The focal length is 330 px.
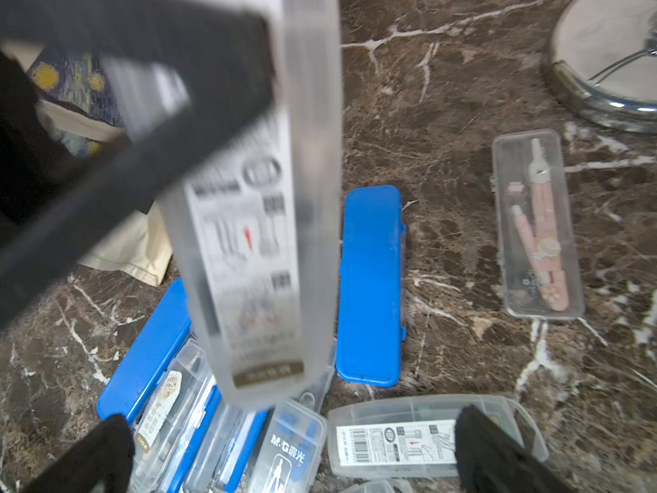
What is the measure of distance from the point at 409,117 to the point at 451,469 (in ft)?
0.912

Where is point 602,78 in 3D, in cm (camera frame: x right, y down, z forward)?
(20.8, -12.1, 27.9)

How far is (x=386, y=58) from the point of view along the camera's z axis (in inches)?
14.55

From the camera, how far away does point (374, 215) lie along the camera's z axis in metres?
0.299

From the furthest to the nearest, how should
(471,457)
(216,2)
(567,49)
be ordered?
(567,49) → (471,457) → (216,2)

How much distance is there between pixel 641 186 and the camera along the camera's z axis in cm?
26.6

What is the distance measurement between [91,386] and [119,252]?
0.161m

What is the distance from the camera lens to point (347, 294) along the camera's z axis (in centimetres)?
28.5

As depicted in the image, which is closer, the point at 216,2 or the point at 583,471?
the point at 216,2

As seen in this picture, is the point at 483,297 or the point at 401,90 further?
the point at 401,90

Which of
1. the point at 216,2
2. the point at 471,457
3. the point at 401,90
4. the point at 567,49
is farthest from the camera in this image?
the point at 401,90

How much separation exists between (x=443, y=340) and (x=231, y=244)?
23.2 centimetres

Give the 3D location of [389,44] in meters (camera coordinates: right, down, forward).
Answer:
(0.065, -0.209, 0.374)

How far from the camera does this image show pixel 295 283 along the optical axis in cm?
9.1

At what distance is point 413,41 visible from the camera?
14.39 inches

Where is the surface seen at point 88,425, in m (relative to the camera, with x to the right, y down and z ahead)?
(-0.267, 0.185, 0.343)

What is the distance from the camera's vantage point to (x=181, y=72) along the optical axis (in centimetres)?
5.1

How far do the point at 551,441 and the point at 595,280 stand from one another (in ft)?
0.350

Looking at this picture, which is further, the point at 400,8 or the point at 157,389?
the point at 400,8

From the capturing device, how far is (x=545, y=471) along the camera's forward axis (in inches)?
2.93

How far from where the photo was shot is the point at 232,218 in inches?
3.02

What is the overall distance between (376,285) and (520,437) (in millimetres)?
128

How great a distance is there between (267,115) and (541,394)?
0.865ft
